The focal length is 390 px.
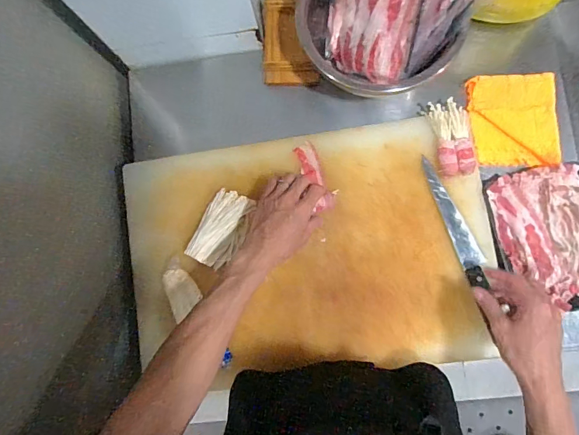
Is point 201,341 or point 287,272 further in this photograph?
point 287,272

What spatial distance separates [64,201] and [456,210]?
1.981 feet

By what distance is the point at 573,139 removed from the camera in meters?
0.66

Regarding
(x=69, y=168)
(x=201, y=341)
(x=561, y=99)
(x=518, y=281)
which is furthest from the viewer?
(x=561, y=99)

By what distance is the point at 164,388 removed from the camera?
1.316ft

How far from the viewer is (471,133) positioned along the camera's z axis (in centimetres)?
62.9

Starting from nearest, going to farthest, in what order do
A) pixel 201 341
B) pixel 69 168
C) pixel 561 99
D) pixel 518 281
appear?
pixel 201 341, pixel 518 281, pixel 69 168, pixel 561 99

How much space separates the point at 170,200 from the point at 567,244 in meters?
0.63

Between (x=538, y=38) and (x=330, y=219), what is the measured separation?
48.9cm

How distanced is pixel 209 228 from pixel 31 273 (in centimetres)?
24.2

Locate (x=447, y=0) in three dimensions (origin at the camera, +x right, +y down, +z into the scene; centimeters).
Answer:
(21.7, -29.7, 52.9)

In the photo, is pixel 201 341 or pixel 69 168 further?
pixel 69 168

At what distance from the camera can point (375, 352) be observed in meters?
0.61

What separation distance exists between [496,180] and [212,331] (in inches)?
19.37

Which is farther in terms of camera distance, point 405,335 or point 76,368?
point 405,335

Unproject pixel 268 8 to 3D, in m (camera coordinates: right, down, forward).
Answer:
(-0.037, -0.366, 0.676)

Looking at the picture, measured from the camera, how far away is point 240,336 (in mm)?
627

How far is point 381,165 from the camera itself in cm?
63.5

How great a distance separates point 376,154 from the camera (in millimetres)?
634

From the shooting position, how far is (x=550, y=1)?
2.013 feet

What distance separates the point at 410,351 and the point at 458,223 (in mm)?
213

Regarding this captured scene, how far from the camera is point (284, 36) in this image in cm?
69.4

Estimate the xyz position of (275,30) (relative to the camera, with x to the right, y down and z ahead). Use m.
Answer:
(-0.024, -0.332, 0.685)
